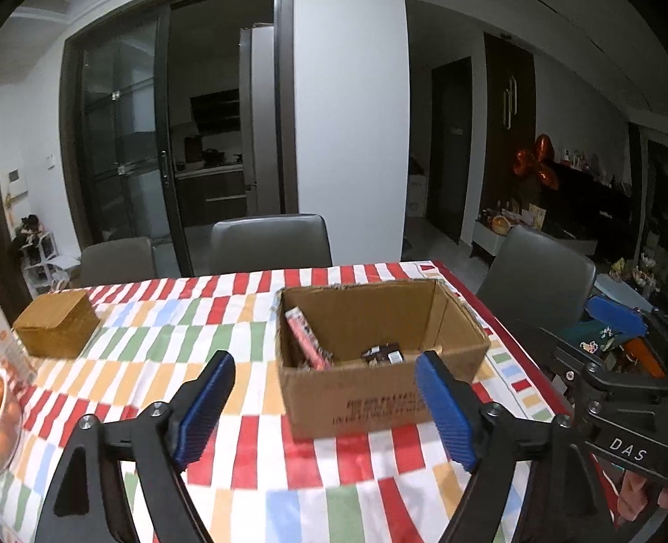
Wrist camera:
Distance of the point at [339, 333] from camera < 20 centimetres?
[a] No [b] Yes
[a] No

